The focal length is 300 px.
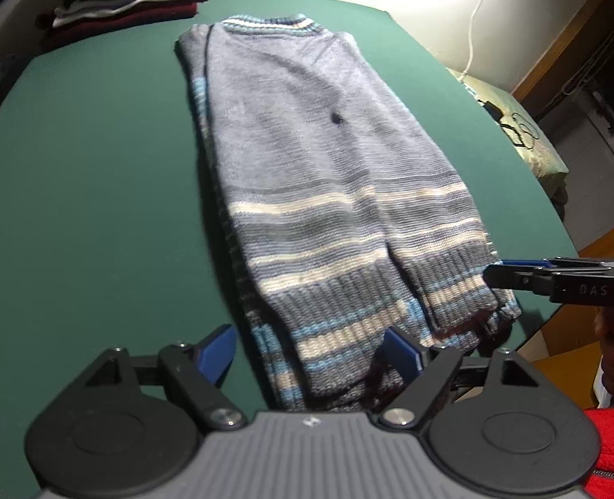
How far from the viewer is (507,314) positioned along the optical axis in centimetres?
20.1

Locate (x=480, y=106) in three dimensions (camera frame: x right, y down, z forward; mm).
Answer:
(322, -273, 438)

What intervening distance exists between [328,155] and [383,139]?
0.241 ft

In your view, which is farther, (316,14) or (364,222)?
(316,14)

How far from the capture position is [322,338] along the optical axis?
153mm

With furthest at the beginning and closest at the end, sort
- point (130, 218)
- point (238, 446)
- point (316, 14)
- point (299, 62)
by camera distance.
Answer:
point (316, 14)
point (299, 62)
point (130, 218)
point (238, 446)

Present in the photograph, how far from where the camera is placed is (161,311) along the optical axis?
0.510 feet

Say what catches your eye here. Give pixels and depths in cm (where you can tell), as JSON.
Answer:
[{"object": "red sleeve", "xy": [606, 450]}, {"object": "grey-blue striped knit sweater", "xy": [305, 153], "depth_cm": 21.7}, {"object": "green table", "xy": [87, 193], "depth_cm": 17.5}]

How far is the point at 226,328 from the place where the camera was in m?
0.14

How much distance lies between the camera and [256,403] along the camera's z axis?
0.478ft

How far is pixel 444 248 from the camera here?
8.50 inches

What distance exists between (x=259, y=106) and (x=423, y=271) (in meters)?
0.19

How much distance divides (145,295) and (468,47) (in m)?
1.21

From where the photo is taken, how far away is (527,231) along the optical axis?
0.29m

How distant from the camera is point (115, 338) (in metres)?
0.14

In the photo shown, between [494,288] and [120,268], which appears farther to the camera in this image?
[494,288]

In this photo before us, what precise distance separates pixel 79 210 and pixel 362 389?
225mm

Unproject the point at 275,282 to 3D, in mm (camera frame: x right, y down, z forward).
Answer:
(-17, 18, 161)
